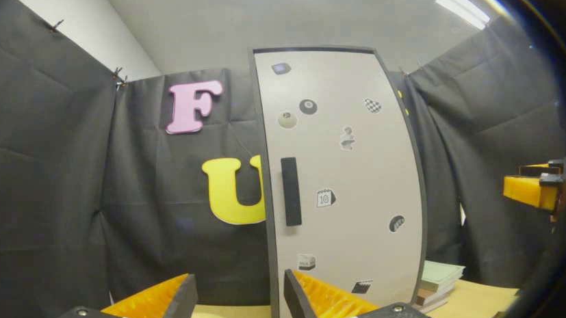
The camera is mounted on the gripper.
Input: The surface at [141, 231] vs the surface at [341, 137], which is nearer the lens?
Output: surface at [341, 137]
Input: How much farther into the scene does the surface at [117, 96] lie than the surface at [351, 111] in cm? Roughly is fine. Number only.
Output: 45
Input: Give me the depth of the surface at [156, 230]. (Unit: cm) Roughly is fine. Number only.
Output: 75
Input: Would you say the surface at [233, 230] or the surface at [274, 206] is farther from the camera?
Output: surface at [233, 230]
